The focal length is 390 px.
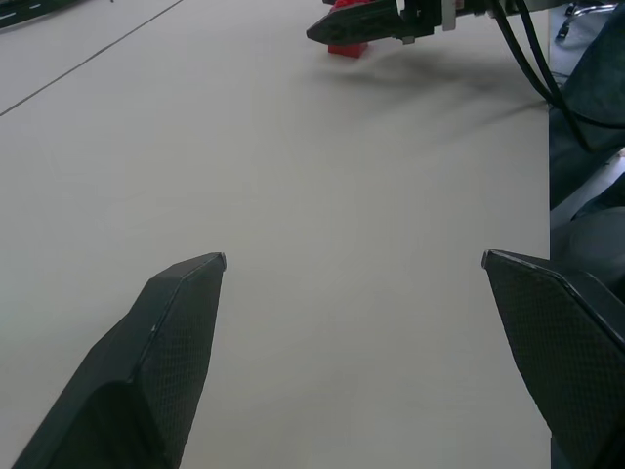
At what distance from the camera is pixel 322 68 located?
1.016ft

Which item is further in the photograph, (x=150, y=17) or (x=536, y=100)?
(x=150, y=17)

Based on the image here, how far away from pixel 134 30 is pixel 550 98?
0.378m

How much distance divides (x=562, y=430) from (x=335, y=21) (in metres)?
0.301

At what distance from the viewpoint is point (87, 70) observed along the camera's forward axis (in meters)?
0.320

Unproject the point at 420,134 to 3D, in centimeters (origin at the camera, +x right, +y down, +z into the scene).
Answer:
(7.1, -6.7, 25.5)

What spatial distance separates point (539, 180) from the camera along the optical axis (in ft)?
0.744

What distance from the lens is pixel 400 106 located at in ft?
0.903

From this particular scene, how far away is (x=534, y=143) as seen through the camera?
249 millimetres

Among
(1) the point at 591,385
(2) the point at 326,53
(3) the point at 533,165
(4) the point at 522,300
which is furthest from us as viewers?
(2) the point at 326,53

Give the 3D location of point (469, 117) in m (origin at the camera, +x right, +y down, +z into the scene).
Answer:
(0.109, -0.082, 0.266)

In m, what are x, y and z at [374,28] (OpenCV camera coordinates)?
(0.046, -0.156, 0.287)

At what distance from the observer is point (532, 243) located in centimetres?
19.2

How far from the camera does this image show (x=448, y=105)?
0.904 feet

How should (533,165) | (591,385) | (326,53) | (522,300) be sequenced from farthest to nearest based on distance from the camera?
1. (326,53)
2. (533,165)
3. (522,300)
4. (591,385)

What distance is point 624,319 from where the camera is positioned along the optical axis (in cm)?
6.3

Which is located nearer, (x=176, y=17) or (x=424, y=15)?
(x=424, y=15)

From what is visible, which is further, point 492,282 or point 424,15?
point 424,15

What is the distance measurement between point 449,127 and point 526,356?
20.9cm

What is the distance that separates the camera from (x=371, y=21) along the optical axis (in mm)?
283

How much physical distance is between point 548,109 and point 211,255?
279mm
